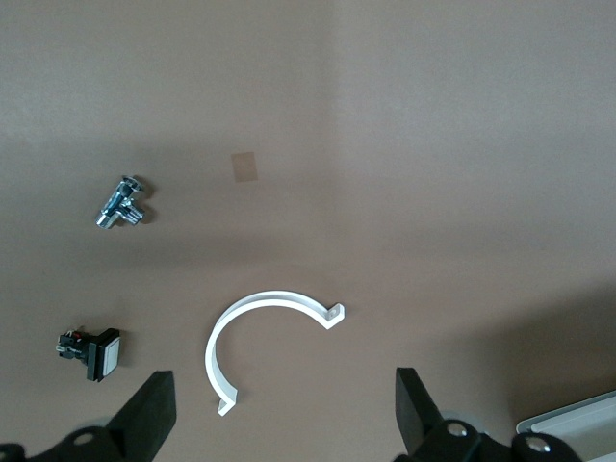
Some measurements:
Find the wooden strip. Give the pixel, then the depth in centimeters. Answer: I can't see the wooden strip here.
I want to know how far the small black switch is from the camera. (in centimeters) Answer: The camera is 40.5 cm from the small black switch.
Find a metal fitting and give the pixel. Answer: (120, 202)
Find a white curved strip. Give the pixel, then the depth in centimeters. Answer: (229, 316), 41.7 cm
